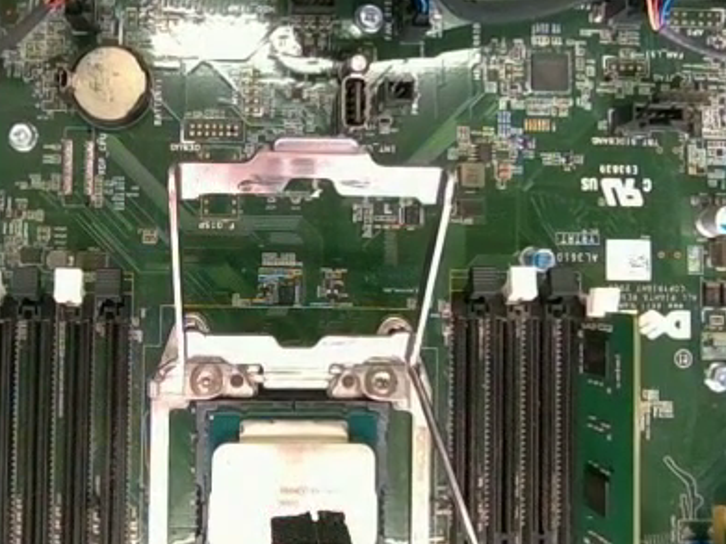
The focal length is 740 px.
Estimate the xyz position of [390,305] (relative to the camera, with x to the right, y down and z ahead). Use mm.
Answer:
(7, 9, 206)

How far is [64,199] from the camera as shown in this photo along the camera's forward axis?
191 mm

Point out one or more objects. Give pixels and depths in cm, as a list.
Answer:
- socket [177, 518]: 19.3 cm

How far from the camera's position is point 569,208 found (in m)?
0.215

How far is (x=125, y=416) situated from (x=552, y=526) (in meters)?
0.119

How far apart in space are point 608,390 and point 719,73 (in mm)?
101

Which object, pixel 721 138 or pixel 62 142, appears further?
pixel 721 138

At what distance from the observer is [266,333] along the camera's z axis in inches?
7.88

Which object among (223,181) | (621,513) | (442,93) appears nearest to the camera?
(223,181)

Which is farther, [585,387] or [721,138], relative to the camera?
[721,138]

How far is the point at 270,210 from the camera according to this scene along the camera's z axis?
0.200 meters

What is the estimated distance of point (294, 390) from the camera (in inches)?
7.79

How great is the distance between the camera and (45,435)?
0.614 feet

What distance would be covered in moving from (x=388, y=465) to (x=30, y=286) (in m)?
0.105

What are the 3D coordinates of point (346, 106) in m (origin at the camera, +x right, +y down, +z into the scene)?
(-0.005, -0.044, 0.194)

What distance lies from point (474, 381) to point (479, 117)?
0.073m

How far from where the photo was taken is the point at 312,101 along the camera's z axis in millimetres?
203

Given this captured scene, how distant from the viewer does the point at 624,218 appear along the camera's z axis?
0.218 meters
